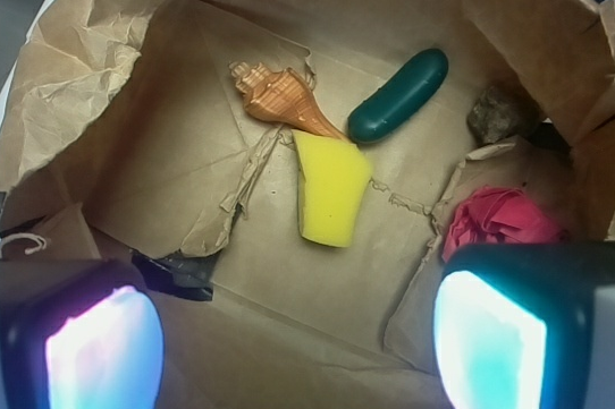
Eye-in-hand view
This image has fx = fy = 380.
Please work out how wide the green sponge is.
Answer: 0.036m
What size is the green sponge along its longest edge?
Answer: 0.056m
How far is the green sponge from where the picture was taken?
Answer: 0.192m
